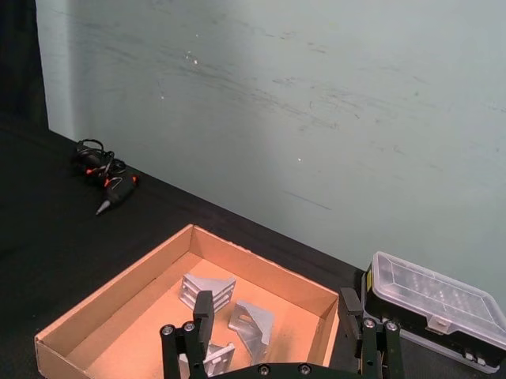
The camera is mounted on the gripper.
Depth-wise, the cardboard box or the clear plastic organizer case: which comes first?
The cardboard box.

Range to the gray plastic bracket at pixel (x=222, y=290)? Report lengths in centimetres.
31cm.

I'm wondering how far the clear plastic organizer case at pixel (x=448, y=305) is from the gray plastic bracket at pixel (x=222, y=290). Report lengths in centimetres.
27cm.

